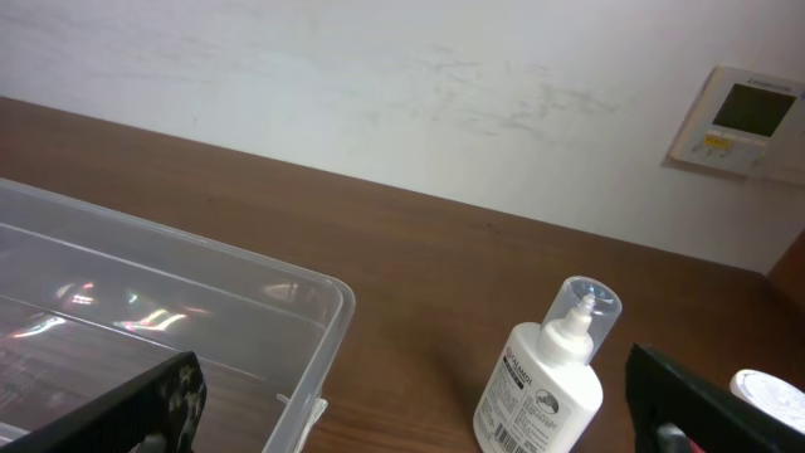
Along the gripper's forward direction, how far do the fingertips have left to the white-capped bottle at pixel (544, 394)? 0.090 m
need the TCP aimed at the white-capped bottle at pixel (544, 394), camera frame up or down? Down
